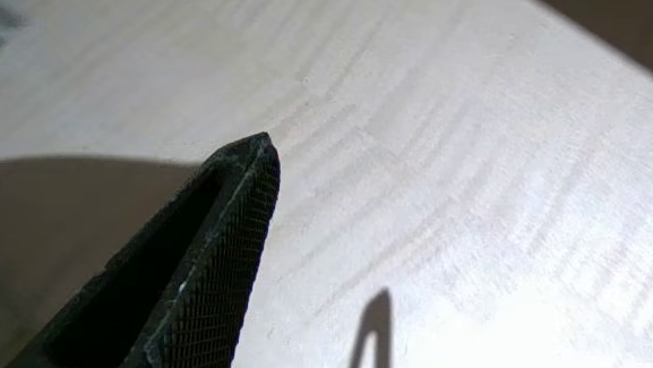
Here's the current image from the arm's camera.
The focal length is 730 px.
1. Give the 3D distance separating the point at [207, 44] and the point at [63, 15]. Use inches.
About 2.5 inches
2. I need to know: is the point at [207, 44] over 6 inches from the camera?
Yep
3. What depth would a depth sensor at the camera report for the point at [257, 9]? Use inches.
About 11.5 inches
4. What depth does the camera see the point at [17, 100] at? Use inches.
About 12.0 inches
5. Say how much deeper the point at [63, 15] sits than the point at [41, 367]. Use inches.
About 9.3 inches
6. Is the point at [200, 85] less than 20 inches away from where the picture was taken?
Yep
